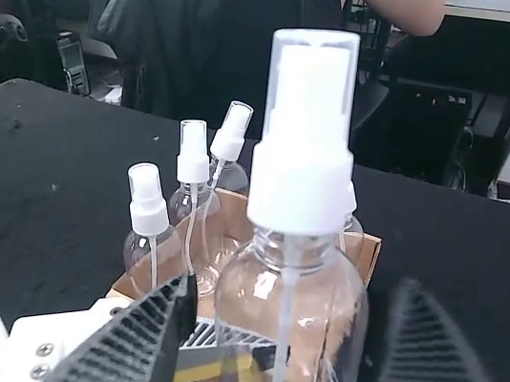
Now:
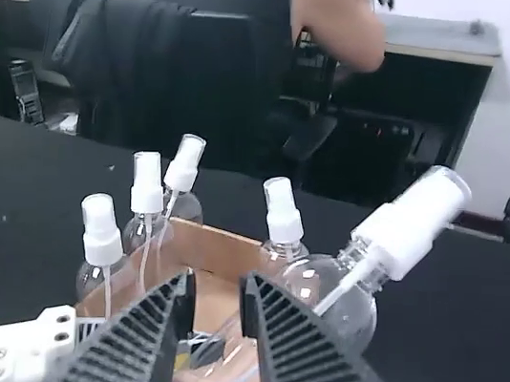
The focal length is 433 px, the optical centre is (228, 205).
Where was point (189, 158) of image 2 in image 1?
[236, 126]
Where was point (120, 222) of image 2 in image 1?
[166, 191]
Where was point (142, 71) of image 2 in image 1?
[187, 38]
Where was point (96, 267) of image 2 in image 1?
[143, 237]
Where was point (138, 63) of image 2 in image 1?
[183, 30]
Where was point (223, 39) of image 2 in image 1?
[271, 2]
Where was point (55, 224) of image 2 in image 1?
[103, 194]
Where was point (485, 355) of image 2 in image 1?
out of view
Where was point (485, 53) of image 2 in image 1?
out of view
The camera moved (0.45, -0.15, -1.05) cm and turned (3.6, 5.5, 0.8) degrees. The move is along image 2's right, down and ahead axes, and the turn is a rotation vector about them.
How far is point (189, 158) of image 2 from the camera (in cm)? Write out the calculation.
In image 1: (236, 126)
Lens distortion: small
With the camera's turn undone = (236, 126) rotated by (-3.6, -5.5, -0.8) degrees = (194, 154)
Shift in x = 194 - 189 = 5 px, too small to triangulate
Depth: about 32.6 cm
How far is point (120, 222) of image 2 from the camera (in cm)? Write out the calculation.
In image 1: (166, 191)
Lens distortion: small
With the camera's turn undone = (166, 191) rotated by (-3.6, -5.5, -0.8) degrees = (123, 219)
Shift in x = 123 - 120 = 3 px, too small to triangulate
Depth: about 46.6 cm
